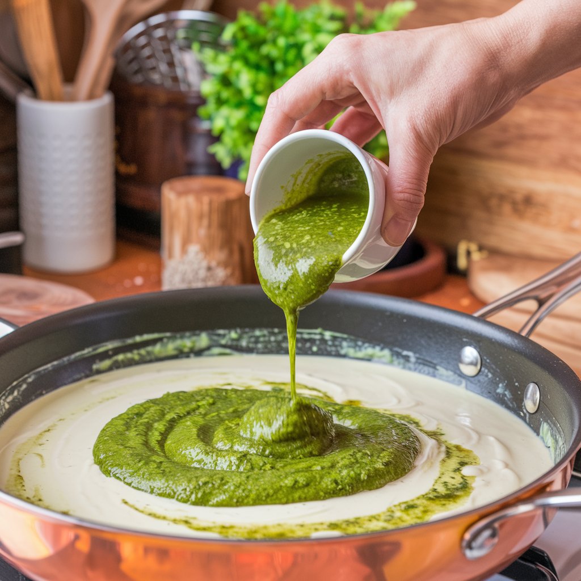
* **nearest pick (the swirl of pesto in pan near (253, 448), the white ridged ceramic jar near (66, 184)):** the swirl of pesto in pan
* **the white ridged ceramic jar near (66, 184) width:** 7.7 cm
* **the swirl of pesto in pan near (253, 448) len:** 18.9 cm
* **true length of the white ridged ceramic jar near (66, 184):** 14.0 cm
